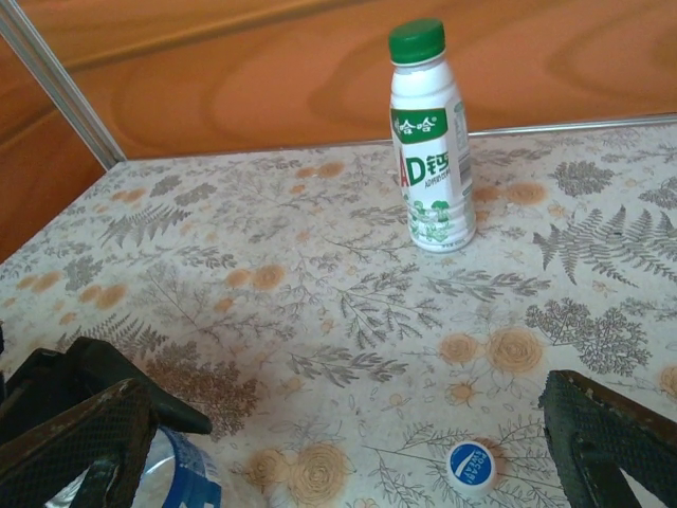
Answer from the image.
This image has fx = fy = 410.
**Moving your eyes downward from the top of the picture, which do you hit first: the green cap @ 417,41 or the white bottle @ 428,126? Return JSON.**
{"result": "the green cap"}

**Were the green cap @ 417,41 moved across to the gripper's other side, would it appear right of the gripper in the image? Return JSON.**
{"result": "no"}

